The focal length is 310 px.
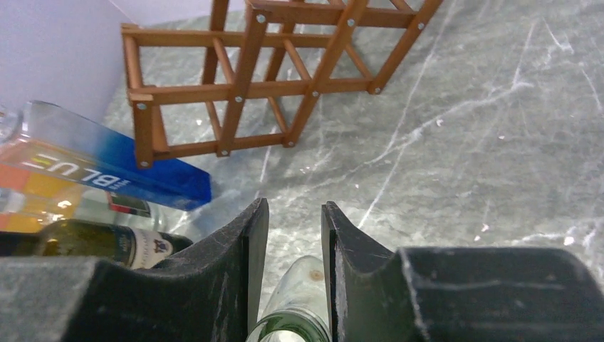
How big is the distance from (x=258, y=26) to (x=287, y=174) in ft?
0.793

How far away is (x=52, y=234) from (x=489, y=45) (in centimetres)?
60.4

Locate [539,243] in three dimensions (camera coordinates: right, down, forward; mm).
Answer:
(254, 81, 334)

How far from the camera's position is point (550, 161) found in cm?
35.4

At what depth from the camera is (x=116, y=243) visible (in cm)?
39.3

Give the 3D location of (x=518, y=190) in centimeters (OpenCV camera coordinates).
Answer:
(24.6, 2.5, 35.7)

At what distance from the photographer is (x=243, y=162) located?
53.5 cm

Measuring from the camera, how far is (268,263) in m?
0.073

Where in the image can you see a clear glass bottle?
[295, 307]

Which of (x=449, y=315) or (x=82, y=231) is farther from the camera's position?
(x=82, y=231)

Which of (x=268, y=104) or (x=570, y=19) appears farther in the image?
(x=268, y=104)

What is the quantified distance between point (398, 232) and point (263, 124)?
291 millimetres

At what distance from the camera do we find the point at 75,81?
72.1cm

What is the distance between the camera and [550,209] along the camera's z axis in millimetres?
340

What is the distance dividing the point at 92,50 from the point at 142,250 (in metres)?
0.598

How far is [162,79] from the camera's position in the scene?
0.706m

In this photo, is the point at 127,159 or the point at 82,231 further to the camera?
the point at 127,159

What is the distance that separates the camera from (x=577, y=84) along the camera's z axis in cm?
36.7
